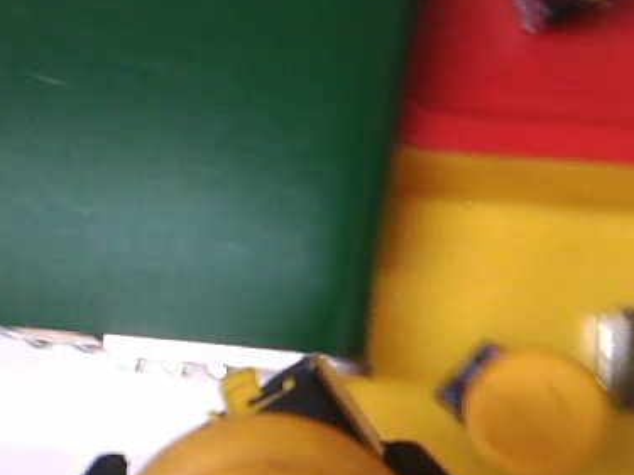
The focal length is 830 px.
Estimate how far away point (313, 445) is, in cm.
9.2
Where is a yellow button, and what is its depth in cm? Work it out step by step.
Pixel: (538, 411)
Edge pixels: (507, 471), (564, 358)
Span in the image = sqrt((564 - 507)^2 + (471 - 358)^2) = 127 px
True span ≈ 3.5 cm
Depth = focal length * true span / span in the image = 830 * 3.5 / 127 = 22.9 cm
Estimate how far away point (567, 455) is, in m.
0.23
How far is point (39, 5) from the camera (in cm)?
26.6
